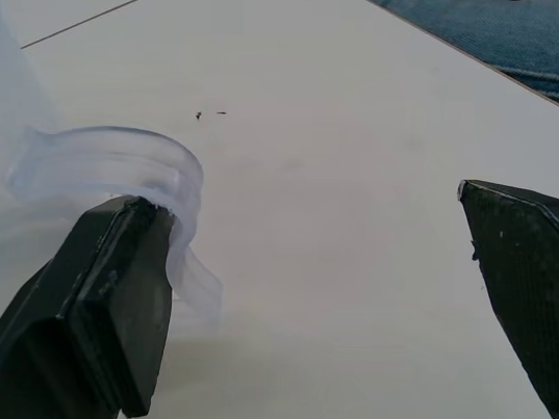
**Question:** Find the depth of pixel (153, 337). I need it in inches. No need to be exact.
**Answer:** 3 inches

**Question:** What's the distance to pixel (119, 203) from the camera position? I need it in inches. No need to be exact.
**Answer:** 3 inches

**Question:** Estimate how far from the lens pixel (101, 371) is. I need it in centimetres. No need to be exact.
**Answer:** 6 centimetres

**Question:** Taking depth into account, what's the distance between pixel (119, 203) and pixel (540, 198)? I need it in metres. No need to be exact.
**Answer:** 0.08 metres

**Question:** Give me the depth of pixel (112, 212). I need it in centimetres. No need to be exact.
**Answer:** 7 centimetres

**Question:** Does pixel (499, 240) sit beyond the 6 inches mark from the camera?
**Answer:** no

